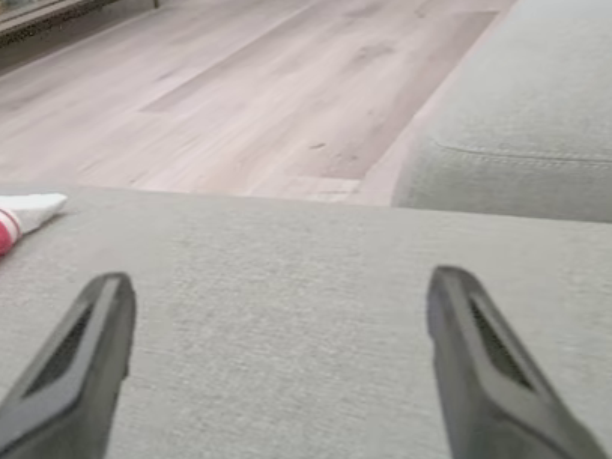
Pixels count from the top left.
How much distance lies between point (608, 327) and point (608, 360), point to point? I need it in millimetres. 23 millimetres.
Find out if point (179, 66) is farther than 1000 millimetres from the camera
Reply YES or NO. YES.
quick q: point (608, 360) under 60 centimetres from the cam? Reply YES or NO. YES.
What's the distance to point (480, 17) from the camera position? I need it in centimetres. 225.1 centimetres.
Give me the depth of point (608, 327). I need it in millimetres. 291 millimetres.
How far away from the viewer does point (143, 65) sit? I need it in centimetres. 229.8 centimetres.
